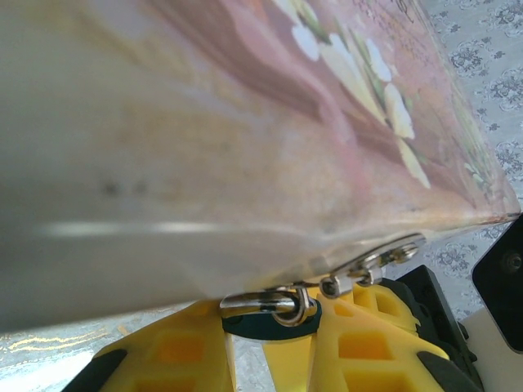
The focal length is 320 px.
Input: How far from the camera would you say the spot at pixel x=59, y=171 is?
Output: 3.5 centimeters
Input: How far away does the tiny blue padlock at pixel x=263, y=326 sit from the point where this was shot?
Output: 7.6 centimeters
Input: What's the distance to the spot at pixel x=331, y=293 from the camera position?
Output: 7.4 centimeters
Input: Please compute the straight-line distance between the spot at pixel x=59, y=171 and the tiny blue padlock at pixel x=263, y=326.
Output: 5.7 centimeters
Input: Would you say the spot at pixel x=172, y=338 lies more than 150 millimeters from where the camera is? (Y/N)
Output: N
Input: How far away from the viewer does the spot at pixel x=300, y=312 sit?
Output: 7.2 centimeters
